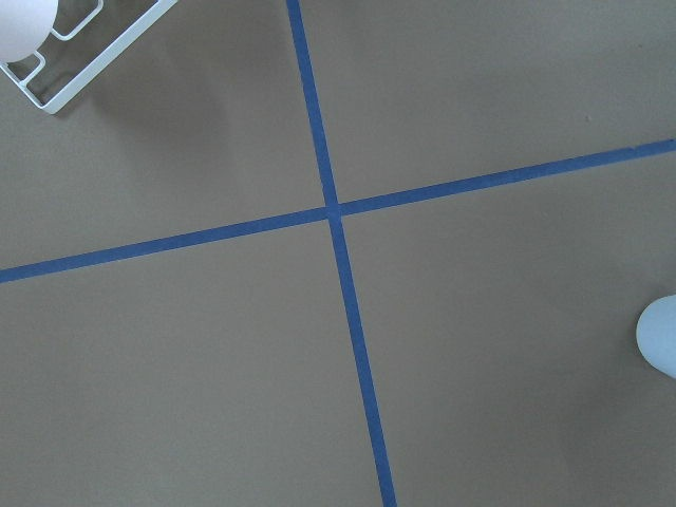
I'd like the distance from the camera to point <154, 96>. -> From where the picture was taken, point <154, 96> is about 384 mm away.
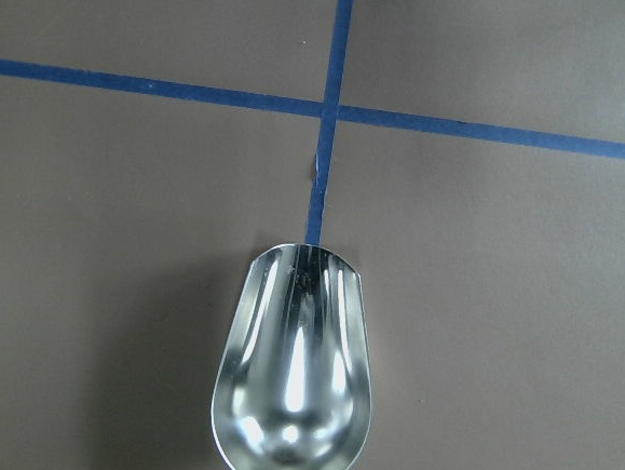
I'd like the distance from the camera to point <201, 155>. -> From where the picture was taken, point <201, 155> is about 330 mm away.
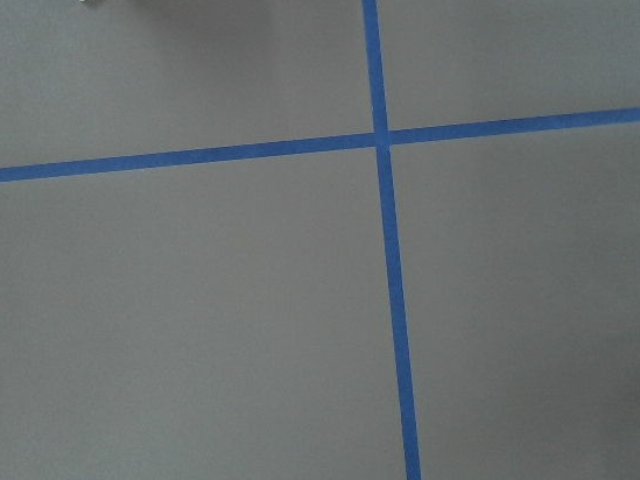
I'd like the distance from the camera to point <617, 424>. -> From where the picture was taken, point <617, 424> is about 379 mm away.
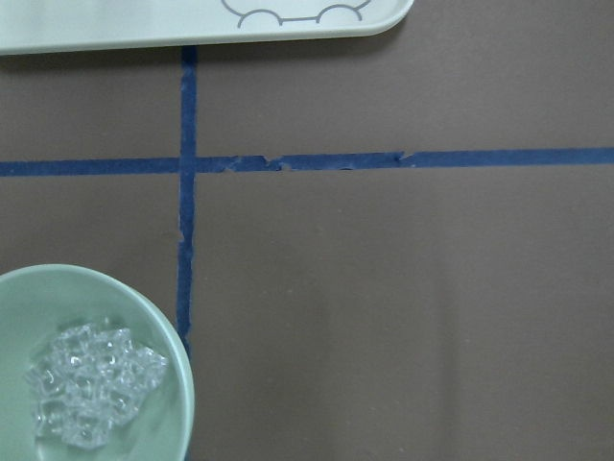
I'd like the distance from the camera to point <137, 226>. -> From where the picture was taken, point <137, 226> is about 274 mm away.
